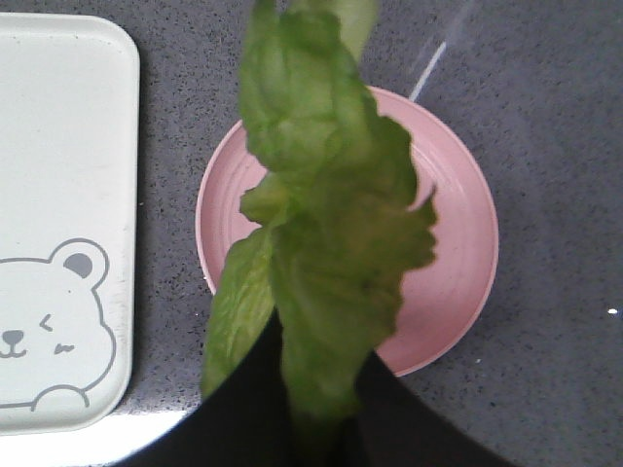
Q: Please report the distance between the lens and the spot at pixel (219, 79). Report lengths in centimeters. Reply in plain English.
A: Close to 34.9 centimeters.
Q: Estimate, in the real 3D scene, the distance from the spot at pixel (219, 79) to the spot at pixel (335, 277). Report lengths in centimeters. Reply in plain English.
A: About 30.4 centimeters.
Q: Distance from camera: which is greater, the spot at pixel (221, 100) or the spot at pixel (391, 145)? Reply in plain English.
A: It would be the spot at pixel (221, 100).
Q: From the camera's viewpoint, is the spot at pixel (23, 358) closer in than the spot at pixel (335, 277)?
A: No.
Q: Distance of the spot at pixel (23, 358) relative to the spot at pixel (221, 100), in centimeters? Reply in plain English.
A: Estimated: 20.6 centimeters.
Q: Tell me the distance from the camera to the spot at pixel (277, 435). Report lengths in centimeters. Reply in plain English.
A: Roughly 6.5 centimeters from the viewpoint.
